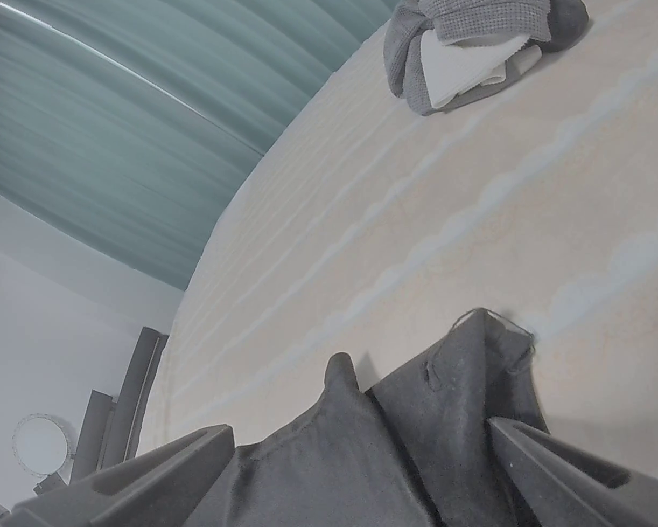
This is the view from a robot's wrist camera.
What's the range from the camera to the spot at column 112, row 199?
170.7 centimeters
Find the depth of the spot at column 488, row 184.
14.7 centimeters
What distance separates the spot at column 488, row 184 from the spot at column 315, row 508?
21.2 centimeters
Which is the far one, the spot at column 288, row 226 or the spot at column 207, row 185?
The spot at column 207, row 185
